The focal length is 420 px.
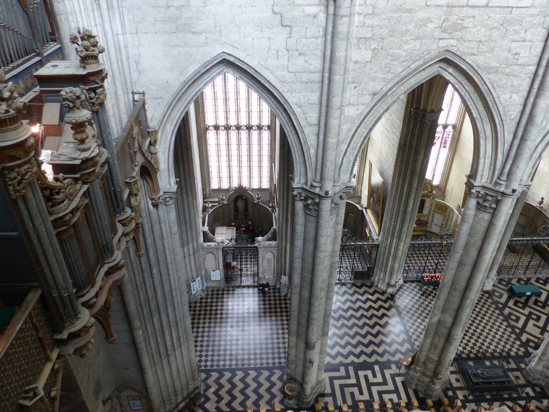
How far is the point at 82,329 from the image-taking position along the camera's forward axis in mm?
3203

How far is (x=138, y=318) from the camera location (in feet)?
22.3

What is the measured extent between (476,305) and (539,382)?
2.59 m

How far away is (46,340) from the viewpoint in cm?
296

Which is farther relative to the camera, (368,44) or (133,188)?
(368,44)

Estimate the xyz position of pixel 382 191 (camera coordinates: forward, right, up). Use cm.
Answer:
(1226, 313, 42)

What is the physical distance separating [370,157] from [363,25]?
883 centimetres

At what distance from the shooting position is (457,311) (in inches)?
313

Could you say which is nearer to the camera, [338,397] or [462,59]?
[462,59]

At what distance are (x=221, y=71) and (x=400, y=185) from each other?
6.22 meters

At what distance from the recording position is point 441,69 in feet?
19.9

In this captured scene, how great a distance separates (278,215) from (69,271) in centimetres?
821

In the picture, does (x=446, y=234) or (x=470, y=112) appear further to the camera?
(x=446, y=234)

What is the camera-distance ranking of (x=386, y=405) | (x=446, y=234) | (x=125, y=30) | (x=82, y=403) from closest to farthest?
1. (x=82, y=403)
2. (x=125, y=30)
3. (x=386, y=405)
4. (x=446, y=234)

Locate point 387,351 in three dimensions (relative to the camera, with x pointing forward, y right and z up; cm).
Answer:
(1037, 277, -356)

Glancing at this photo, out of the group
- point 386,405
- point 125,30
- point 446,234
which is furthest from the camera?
point 446,234

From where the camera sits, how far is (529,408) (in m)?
7.71

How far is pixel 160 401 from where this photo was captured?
26.6 ft

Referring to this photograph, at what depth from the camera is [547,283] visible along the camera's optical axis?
500 inches

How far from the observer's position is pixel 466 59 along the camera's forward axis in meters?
5.89

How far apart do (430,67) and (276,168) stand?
832cm

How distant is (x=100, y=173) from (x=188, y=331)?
5433mm

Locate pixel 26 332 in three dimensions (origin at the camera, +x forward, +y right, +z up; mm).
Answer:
(2684, -1577, -804)
